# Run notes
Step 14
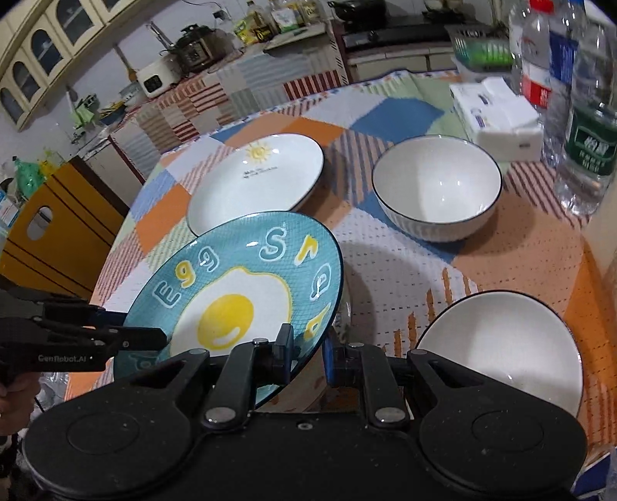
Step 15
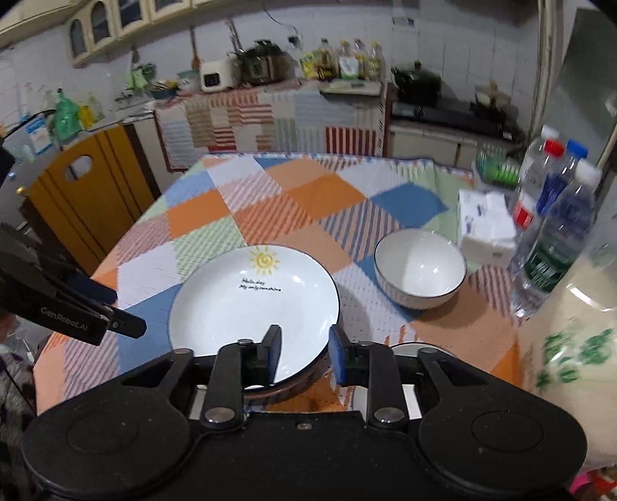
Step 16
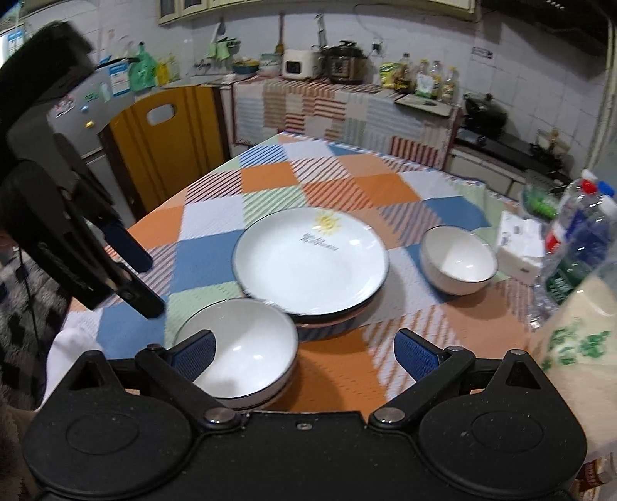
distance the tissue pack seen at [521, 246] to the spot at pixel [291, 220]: 39cm
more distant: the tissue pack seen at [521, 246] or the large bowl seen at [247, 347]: The tissue pack
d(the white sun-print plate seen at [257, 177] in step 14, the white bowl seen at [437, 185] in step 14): 25cm
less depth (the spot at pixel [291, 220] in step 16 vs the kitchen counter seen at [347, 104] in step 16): The spot at pixel [291, 220] in step 16
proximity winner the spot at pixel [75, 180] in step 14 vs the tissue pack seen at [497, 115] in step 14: The tissue pack seen at [497, 115] in step 14
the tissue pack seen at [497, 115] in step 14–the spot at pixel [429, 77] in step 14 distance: 28cm
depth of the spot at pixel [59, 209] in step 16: 10cm
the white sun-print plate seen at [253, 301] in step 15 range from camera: 36cm
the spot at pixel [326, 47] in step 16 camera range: 142cm
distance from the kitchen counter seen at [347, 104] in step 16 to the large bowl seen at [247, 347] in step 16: 142cm
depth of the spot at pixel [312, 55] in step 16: 140cm
